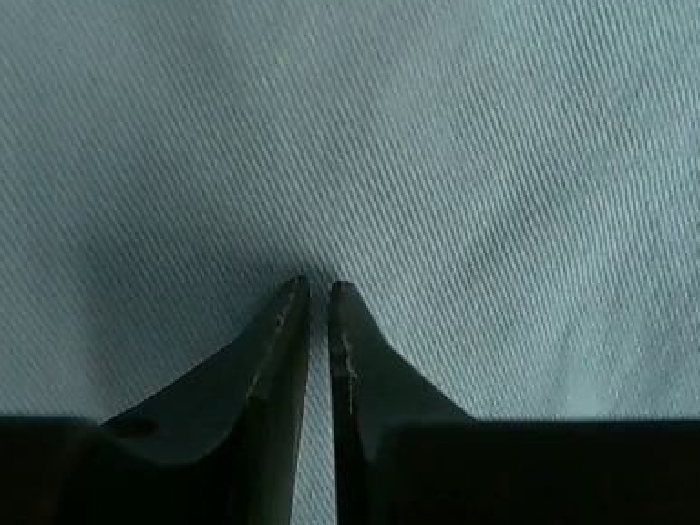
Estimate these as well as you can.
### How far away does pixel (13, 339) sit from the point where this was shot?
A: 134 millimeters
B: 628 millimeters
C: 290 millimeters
A

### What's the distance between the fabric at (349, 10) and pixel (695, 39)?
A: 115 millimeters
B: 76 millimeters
B

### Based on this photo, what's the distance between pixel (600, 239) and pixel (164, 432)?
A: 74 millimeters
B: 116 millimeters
B

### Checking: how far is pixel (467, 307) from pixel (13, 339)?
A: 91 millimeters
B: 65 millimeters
A

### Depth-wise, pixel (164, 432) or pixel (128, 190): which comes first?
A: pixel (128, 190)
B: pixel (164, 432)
B

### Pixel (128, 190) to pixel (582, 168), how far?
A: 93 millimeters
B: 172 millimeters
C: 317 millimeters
A

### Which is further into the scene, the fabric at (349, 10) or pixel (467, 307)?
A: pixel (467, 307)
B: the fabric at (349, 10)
A

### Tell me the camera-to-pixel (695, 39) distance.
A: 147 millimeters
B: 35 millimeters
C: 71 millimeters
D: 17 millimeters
A

